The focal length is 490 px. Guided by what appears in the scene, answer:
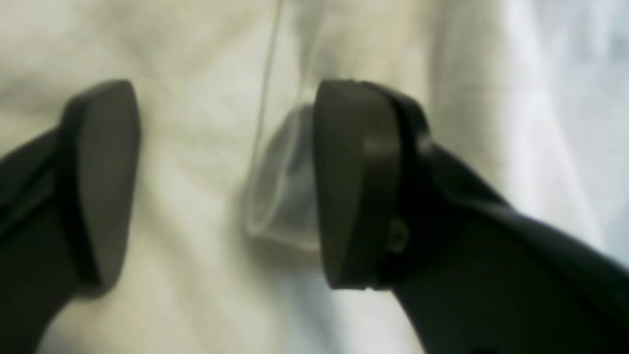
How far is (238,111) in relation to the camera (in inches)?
4.86

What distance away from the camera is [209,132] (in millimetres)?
122

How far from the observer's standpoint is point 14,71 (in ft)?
0.338

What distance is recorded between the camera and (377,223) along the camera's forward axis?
0.288 feet

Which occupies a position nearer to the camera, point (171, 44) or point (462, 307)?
point (462, 307)

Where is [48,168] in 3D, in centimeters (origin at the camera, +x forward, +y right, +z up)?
(7.9, -4.6, 0.1)

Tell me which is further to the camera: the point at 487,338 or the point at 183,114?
the point at 183,114

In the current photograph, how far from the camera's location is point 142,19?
0.117 meters

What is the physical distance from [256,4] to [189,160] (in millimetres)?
46

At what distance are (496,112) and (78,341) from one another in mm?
115

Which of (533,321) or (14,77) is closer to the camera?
(533,321)

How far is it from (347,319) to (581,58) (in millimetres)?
114

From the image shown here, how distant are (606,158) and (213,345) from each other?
0.454 ft

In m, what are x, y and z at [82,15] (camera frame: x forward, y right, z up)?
(0.110, -0.057, 0.040)

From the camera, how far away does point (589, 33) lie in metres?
0.169

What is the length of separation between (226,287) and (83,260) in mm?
44

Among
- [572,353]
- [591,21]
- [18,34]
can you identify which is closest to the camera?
[572,353]

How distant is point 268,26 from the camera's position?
12.7 cm

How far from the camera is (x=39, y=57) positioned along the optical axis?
10.6 cm

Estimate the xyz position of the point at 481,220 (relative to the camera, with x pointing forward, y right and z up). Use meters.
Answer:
(0.077, 0.024, -0.006)

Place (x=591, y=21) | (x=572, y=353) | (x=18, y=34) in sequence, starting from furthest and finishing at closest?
(x=591, y=21) > (x=18, y=34) > (x=572, y=353)

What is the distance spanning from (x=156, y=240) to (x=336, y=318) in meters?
0.051

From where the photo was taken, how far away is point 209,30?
0.124 meters
